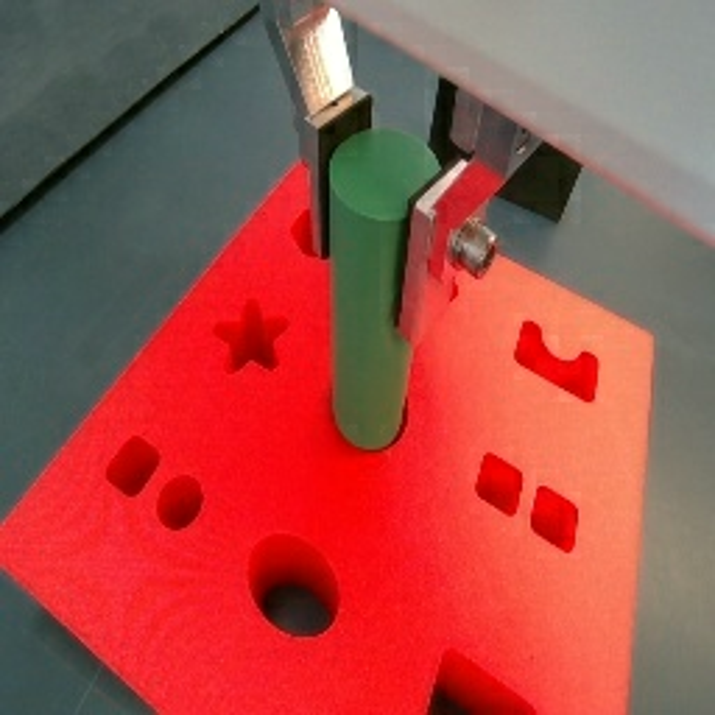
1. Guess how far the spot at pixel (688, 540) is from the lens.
235 mm, roughly.
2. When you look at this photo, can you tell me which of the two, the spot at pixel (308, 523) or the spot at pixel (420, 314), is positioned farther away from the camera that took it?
The spot at pixel (308, 523), it's more distant.
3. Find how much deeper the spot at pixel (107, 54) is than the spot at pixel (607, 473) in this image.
Around 173 mm deeper.
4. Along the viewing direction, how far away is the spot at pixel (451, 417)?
Roughly 203 mm from the viewpoint.
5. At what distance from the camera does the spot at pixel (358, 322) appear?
Its depth is about 143 mm.
